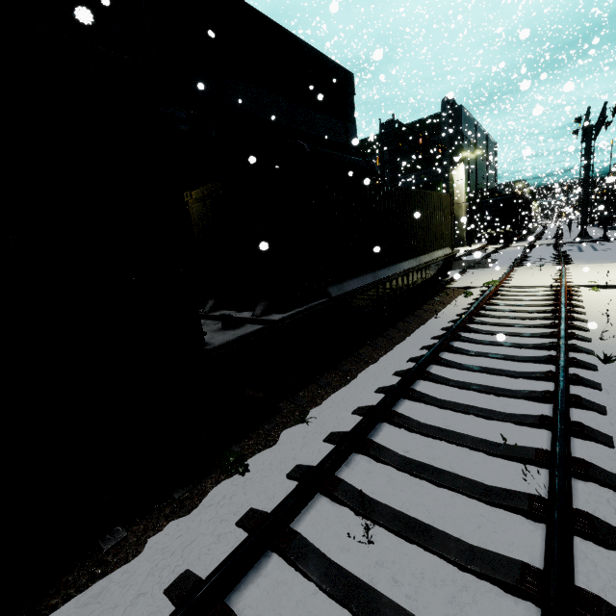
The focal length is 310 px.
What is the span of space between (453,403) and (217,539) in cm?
367

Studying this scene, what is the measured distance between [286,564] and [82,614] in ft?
5.79

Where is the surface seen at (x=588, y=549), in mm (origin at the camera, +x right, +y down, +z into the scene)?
(2284, 1963, 2508)

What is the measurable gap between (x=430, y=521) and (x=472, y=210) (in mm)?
44928

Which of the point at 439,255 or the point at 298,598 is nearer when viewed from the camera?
the point at 298,598

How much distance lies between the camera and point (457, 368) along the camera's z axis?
595cm

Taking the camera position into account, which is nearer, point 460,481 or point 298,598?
point 298,598

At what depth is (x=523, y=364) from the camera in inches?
230

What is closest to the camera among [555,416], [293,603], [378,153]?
[293,603]

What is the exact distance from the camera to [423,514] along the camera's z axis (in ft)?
9.96

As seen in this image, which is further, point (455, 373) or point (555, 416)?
point (455, 373)

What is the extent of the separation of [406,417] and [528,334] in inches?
184

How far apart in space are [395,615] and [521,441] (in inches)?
104

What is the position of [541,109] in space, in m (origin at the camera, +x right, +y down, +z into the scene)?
(4.25, -3.62, 5.61)

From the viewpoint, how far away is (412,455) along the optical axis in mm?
3828

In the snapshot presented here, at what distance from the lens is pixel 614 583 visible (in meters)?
2.26

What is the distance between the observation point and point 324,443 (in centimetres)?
426

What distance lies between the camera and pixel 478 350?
670cm

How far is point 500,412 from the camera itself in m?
4.39

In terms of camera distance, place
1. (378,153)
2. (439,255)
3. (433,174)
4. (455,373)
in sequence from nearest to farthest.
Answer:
(455,373) → (439,255) → (433,174) → (378,153)

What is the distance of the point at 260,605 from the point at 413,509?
5.30 feet

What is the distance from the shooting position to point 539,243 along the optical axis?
28.0 meters

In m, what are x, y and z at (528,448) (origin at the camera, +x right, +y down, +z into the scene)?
(2.56, 1.62, 3.57)
